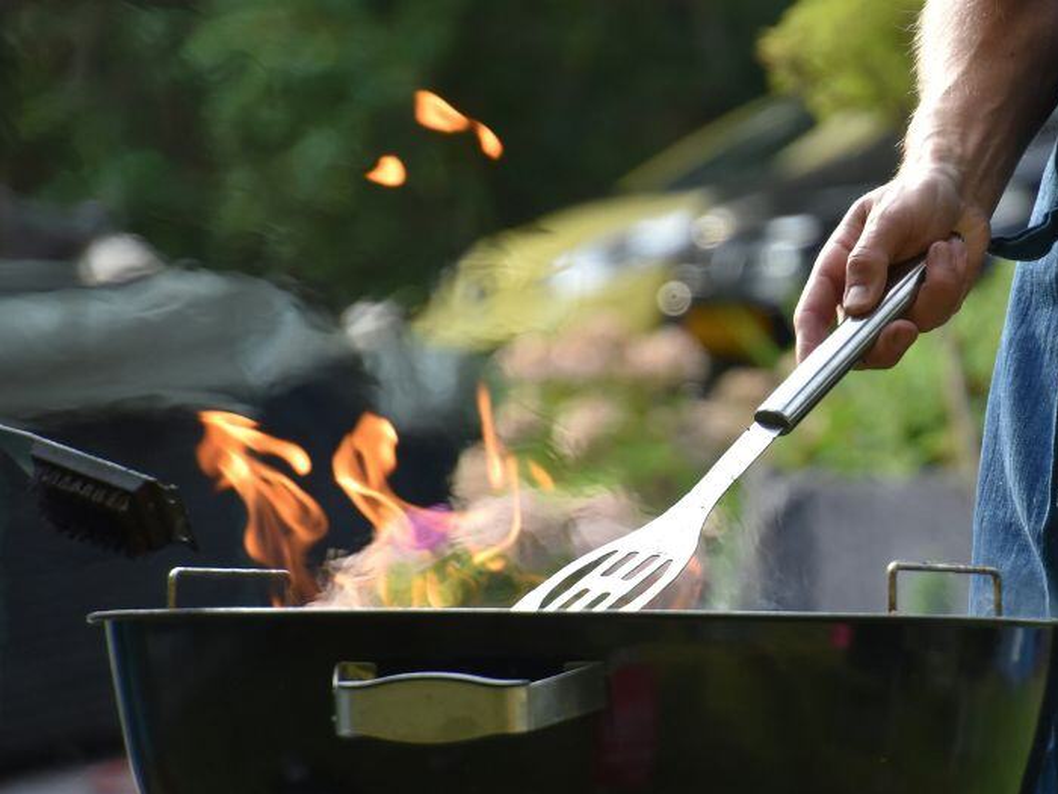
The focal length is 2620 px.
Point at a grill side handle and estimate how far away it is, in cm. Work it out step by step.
Position in the image: (458, 702)
Edge pixels: (337, 708), (606, 699)
Span in the image = sqrt((606 - 337)^2 + (708 - 699)^2) = 269 px
Physical span ≈ 13.6 cm
Distance = focal length * physical span / span in the image = 2620 * 13.6 / 269 = 132.5 cm
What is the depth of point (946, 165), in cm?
169.4
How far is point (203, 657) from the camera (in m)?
1.366
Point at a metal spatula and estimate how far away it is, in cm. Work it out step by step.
Position in the image: (683, 522)
Edge pixels: (517, 610), (922, 277)
Span in the image = sqrt((922 - 517)^2 + (610 - 277)^2) = 524 px
Physical span ≈ 30.4 cm
Distance = focal length * physical span / span in the image = 2620 * 30.4 / 524 = 152.0 cm
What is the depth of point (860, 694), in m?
1.363
